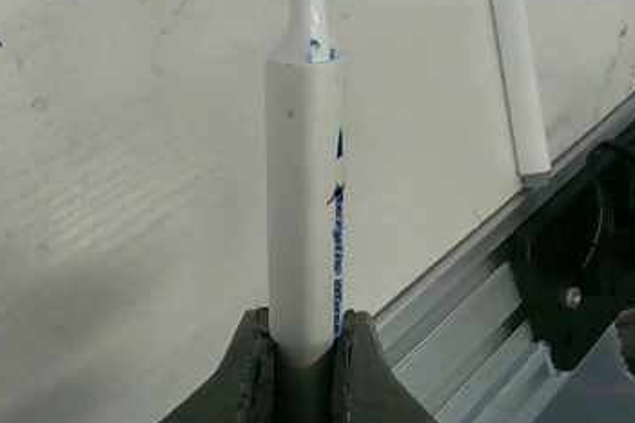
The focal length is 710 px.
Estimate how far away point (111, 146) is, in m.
0.186
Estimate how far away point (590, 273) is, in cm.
31.5
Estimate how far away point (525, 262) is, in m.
0.294
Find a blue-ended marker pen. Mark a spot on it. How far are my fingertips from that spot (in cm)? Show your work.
Where the fingertips would meet: pixel (325, 331), depth ≈ 14.8 cm
Blue-ended marker pen: pixel (303, 64), depth ≈ 10.1 cm
Forward = object depth - fingertip depth = 10.1 - 14.8 = -4.7 cm
Right of the fingertips ≈ -0.1 cm
Down from the fingertips ≈ -4.6 cm
Total distance = sqrt(forward^2 + right^2 + down^2) = sqrt((-4.7)^2 + (-0.1)^2 + (-4.6)^2) = 6.6 cm
